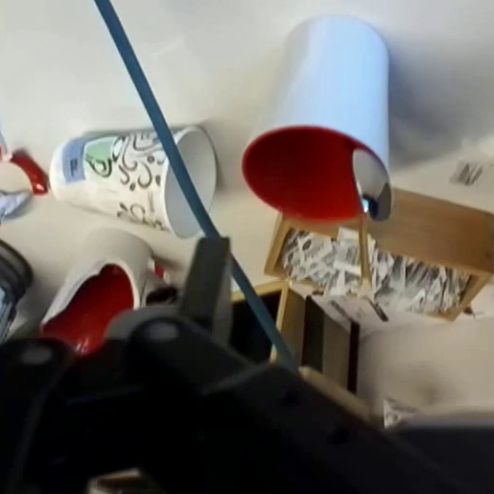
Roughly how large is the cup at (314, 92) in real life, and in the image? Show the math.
Actual size ≈ 13.4 cm
Edge pixels: (313, 18), (316, 221)
Apparent size = √((316 − 313)² + (221 − 18)²) = 203 px
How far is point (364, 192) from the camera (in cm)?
36.6
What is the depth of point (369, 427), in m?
0.087
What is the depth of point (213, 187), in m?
0.607
